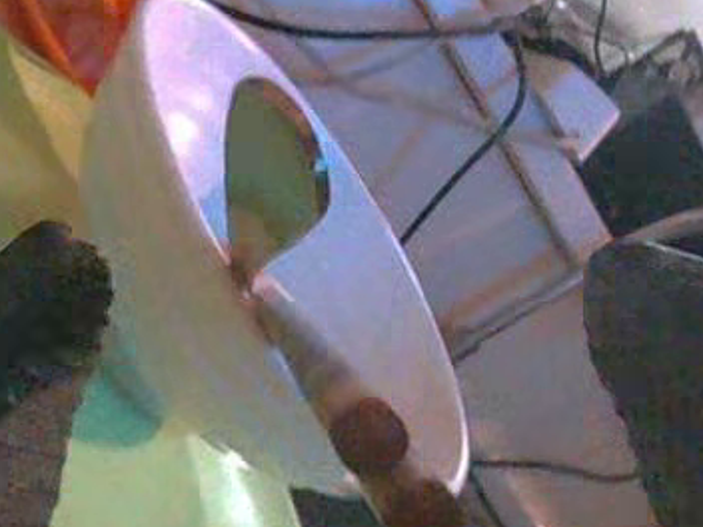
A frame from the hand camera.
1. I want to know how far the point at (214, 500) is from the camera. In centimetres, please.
The depth is 24.2 cm.
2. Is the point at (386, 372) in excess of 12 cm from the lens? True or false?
True
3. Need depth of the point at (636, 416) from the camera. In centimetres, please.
Roughly 9.4 cm.
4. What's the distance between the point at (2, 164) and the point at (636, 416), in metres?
It comes to 0.197 m.
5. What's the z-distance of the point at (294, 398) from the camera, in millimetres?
It's roughly 171 mm from the lens.
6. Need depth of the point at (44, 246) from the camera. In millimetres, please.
The depth is 91 mm.
